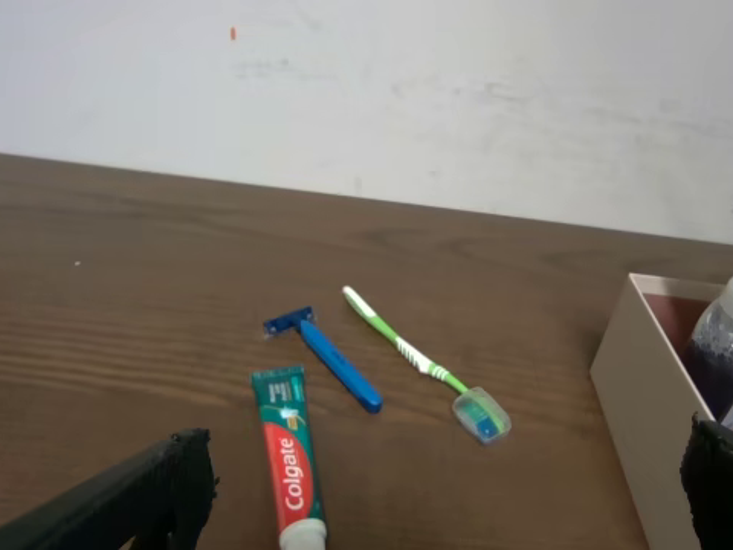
Input: In gripper-forward terms, how far away is the toothpaste tube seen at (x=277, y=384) from the tips (centimeters)? Just the number.
Output: 18.5
Input: What's the forward offset of the green-and-white toothbrush from the fingertips along the tool axis (centimeters)? Just the number.
Output: 17.9
Input: left or right for the toothpaste tube
Output: left
Input: quick check: the green-and-white toothbrush left or right of the tool tip
Output: right
